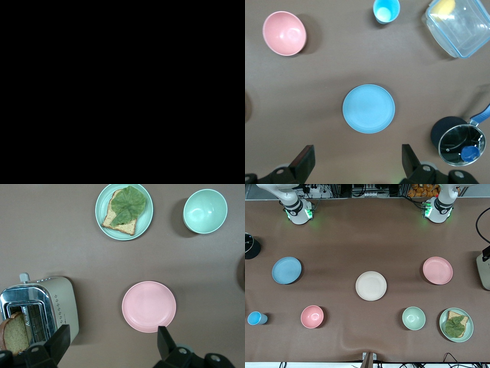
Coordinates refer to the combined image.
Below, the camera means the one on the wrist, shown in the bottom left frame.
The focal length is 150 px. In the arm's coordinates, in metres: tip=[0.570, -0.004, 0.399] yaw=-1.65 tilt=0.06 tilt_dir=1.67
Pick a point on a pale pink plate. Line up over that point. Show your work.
Pale pink plate: pixel (148, 306)
Spot straight below the gripper: (127, 283)
Offset right in the picture ≈ 0.080 m
Offset up in the picture ≈ -0.088 m
Picture right, in the arm's axes = (cos(yaw), sin(yaw)) = (cos(-1.65), sin(-1.65)) = (-0.079, -0.997)
Picture up, in the arm's axes = (-sin(yaw), cos(yaw)) = (0.997, -0.079)
Move = offset right × picture right + offset up × picture up = 0.080 × (-0.079, -0.997) + (-0.088) × (0.997, -0.079) = (-0.094, -0.073) m
New position = tip + move = (0.570, -0.004) + (-0.094, -0.073) = (0.476, -0.077) m
Length of the move = √((-0.094)² + (-0.073)²) = 0.119 m
Lined up to begin with (within 0.02 m)? 0.119 ≥ 0.02, so no
